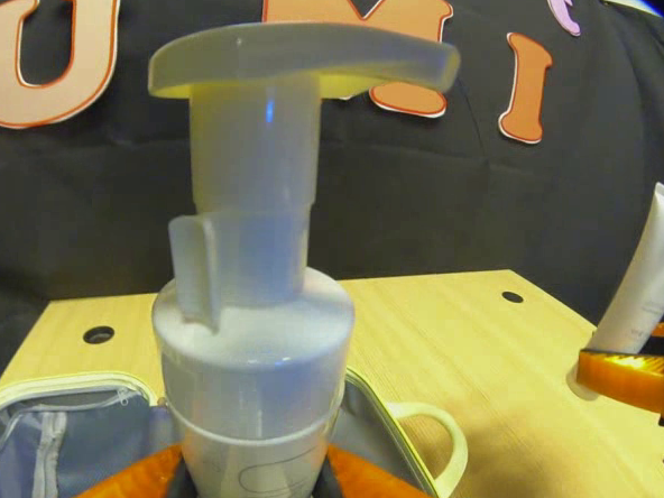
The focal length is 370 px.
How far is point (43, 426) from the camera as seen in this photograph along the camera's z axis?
25.2 cm

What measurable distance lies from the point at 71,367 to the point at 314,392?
1.755 ft

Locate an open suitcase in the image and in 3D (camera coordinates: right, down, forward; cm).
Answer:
[33,450], at (-30.1, 23.1, 21.6)

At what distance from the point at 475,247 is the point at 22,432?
37.38 inches

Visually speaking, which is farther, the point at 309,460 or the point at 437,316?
the point at 437,316

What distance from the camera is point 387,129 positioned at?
2.012 ft

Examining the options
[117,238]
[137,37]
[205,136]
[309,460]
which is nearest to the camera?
[205,136]

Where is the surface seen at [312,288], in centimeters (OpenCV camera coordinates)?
(-0.5, 1.1, 8.6)

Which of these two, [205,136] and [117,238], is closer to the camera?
[205,136]

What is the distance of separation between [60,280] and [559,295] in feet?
4.76

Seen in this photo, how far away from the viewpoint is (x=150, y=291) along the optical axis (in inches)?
24.39

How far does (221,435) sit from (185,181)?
0.54 meters

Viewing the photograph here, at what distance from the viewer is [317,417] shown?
0.08 meters

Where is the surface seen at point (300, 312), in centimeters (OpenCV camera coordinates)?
(-0.7, 1.6, 7.7)

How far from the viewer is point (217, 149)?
0.213 ft

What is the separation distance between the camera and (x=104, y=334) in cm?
50.9

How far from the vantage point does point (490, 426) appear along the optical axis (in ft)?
1.30

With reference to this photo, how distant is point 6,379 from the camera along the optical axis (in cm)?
33.9
